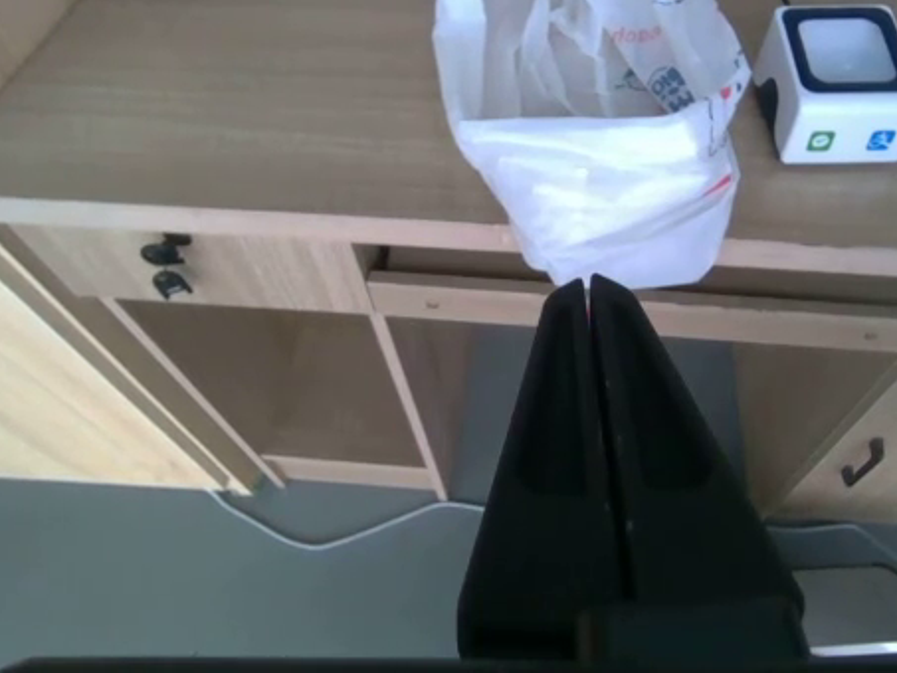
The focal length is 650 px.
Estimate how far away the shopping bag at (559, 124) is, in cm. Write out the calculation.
True size ≈ 16.7 cm
Edge pixels: (448, 124), (729, 124)
Size in pixels = 729 - 448 = 281 px
Distance = focal length · true size / size in pixels = 650 · 16.7 / 281 = 38.6 cm
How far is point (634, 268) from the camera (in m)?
0.393
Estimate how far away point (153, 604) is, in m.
0.926
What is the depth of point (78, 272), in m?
0.542
